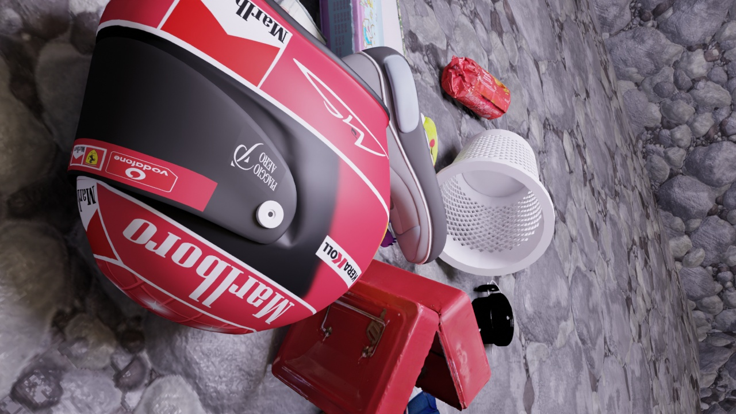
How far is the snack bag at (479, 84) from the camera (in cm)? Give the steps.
Opposite edges: (445, 66), (506, 110)
True span ~ 14.4 cm
Span in pixels = sqrt((506 - 445)**2 + (110 - 66)**2) = 75 px
Focal length ~ 530 px
Depth = focal length * true span / span in pixels = 530 * 14.4 / 75 = 101.8 cm
